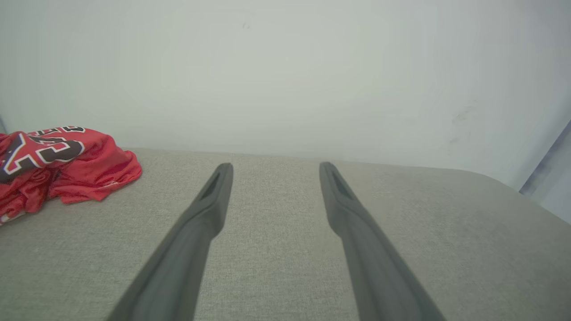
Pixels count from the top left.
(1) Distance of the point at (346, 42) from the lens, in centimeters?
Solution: Maybe 57.5 cm.
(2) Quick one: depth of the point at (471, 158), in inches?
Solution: Estimated at 32.0 in.
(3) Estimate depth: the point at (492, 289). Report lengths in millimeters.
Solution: It's about 243 mm away.
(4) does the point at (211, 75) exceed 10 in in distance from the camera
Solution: yes
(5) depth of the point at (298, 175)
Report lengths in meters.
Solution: It's 0.408 m away.
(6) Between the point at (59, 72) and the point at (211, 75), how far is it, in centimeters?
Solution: It comes to 37.6 cm.
